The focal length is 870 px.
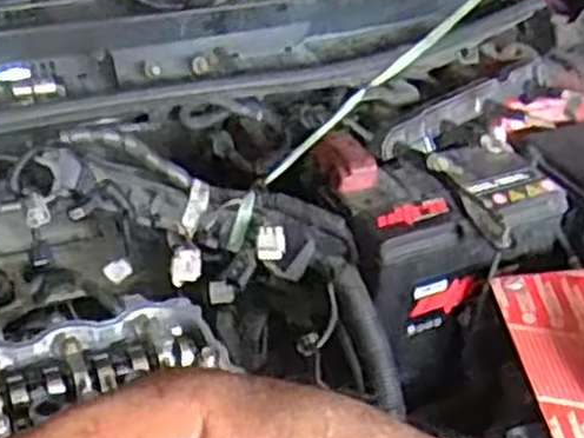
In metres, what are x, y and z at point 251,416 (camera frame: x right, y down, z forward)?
(-0.008, 0.041, 0.180)

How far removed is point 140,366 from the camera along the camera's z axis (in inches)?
31.74

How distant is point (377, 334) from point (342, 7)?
0.369m

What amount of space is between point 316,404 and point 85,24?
72.2 cm

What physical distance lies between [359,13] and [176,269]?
369 millimetres

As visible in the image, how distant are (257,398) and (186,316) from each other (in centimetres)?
66.6

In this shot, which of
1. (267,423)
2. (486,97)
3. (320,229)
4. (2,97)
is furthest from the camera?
(486,97)

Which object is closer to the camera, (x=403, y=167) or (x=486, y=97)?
(x=403, y=167)

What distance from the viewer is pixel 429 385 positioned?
3.144 feet

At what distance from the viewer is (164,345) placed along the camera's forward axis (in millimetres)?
809

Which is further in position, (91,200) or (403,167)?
(403,167)

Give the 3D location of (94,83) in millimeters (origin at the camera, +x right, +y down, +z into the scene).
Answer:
(-193, -133, 843)

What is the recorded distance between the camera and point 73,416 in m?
0.173

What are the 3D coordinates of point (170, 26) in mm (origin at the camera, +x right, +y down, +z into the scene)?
(-123, -194, 871)

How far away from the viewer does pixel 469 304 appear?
927 millimetres

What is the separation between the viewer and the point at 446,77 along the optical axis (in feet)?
3.675

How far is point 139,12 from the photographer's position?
2.854 ft

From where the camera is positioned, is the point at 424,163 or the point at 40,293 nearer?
the point at 424,163

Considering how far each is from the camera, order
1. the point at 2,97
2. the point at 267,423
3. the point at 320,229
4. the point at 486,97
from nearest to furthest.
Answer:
the point at 267,423
the point at 2,97
the point at 320,229
the point at 486,97

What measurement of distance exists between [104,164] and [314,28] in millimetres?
288

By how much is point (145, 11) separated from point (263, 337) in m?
0.420

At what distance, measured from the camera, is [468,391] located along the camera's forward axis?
939mm

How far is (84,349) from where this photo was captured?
0.811 m
